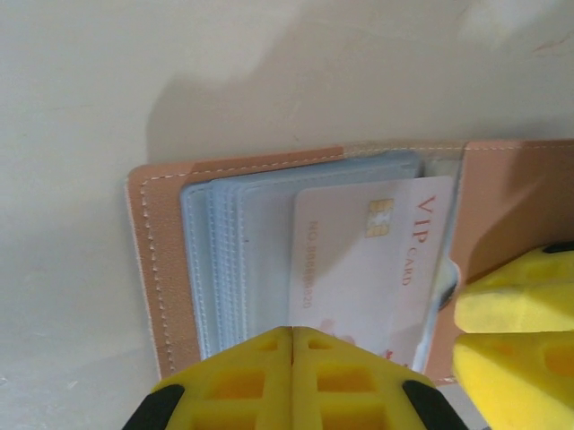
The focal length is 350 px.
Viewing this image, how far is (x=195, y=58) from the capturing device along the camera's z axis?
81 millimetres

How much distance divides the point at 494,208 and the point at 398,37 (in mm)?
73

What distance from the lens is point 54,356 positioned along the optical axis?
9.1cm

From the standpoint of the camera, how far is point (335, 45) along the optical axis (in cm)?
9.3

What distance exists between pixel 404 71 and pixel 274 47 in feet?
0.14

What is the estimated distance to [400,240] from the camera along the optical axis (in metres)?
0.12

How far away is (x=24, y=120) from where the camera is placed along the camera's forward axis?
7.2 centimetres

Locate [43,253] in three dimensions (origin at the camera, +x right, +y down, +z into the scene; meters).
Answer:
(-0.057, 0.009, 0.082)

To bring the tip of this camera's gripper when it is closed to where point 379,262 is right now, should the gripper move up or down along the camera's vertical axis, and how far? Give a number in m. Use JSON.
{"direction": "up", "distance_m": 0.019}

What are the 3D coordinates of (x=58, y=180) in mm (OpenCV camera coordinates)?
(-51, -8, 78)

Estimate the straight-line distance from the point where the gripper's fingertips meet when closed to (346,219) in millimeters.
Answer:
37

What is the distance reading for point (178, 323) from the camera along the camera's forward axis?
0.326 feet

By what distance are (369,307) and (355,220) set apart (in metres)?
0.04

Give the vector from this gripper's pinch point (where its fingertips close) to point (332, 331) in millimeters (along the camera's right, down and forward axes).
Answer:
(13, 3, 22)

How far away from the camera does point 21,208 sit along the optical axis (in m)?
0.08

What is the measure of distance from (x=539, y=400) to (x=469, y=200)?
0.215 ft

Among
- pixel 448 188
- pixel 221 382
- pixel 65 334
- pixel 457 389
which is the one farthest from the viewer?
pixel 457 389

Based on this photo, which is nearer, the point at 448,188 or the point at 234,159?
the point at 234,159

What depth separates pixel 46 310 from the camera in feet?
0.28

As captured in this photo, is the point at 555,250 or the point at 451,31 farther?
the point at 555,250

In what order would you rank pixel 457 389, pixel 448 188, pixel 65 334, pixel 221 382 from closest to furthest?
pixel 221 382 < pixel 65 334 < pixel 448 188 < pixel 457 389

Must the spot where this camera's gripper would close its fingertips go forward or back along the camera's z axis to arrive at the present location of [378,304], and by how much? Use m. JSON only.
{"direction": "forward", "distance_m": 0.028}

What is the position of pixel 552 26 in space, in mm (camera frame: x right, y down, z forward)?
(93, -66, 123)

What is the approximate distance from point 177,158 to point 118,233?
24mm

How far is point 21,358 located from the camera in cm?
8.8
